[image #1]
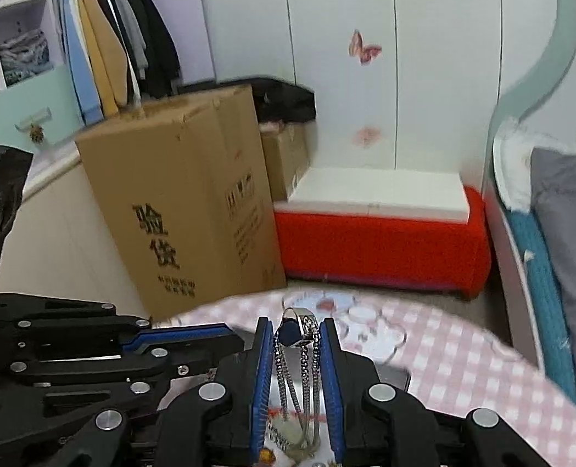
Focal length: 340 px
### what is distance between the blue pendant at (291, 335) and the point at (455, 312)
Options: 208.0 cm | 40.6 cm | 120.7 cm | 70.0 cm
120.7 cm

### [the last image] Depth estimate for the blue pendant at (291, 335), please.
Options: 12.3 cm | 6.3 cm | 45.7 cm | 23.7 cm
12.3 cm

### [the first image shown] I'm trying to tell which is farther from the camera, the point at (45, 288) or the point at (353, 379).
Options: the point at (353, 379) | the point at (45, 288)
the point at (45, 288)

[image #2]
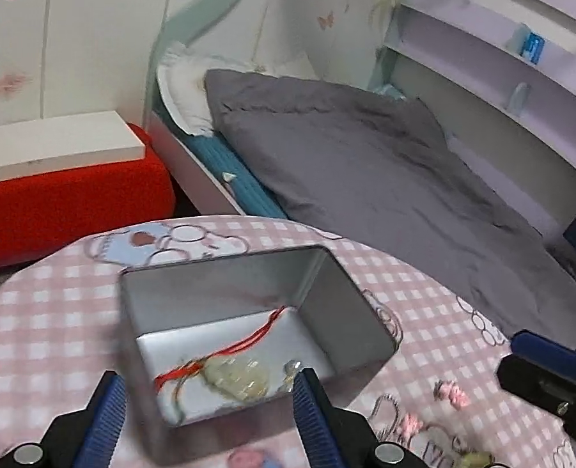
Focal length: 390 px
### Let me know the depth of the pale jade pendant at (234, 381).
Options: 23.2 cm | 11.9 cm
23.2 cm

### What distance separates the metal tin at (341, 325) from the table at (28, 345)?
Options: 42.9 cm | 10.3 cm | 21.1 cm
21.1 cm

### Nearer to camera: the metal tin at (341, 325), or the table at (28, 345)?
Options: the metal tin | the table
the table

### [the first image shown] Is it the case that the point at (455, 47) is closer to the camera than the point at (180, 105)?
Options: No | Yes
No

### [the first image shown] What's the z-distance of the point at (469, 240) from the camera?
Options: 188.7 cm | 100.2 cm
100.2 cm

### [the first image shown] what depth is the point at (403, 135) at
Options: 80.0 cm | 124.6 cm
124.6 cm

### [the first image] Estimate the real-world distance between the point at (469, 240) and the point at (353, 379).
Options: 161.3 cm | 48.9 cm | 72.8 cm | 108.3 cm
108.3 cm

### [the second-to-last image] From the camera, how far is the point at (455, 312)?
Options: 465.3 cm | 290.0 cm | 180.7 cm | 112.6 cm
112.6 cm

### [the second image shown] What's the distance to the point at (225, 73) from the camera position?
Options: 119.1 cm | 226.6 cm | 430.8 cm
119.1 cm

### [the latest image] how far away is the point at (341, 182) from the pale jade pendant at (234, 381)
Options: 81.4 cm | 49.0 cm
81.4 cm

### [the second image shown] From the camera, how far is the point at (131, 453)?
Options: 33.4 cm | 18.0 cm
18.0 cm

